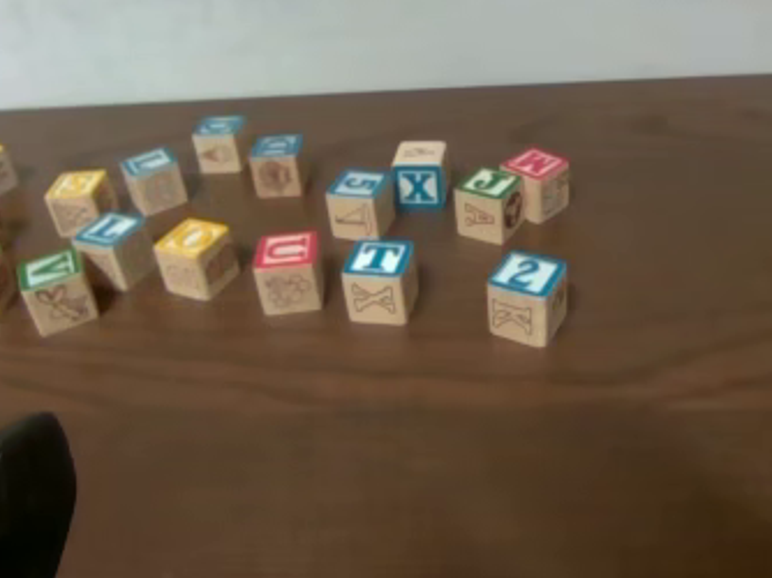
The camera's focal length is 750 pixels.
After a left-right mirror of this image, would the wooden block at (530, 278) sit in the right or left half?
Left.

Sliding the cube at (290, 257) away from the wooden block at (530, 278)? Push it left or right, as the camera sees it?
Left.

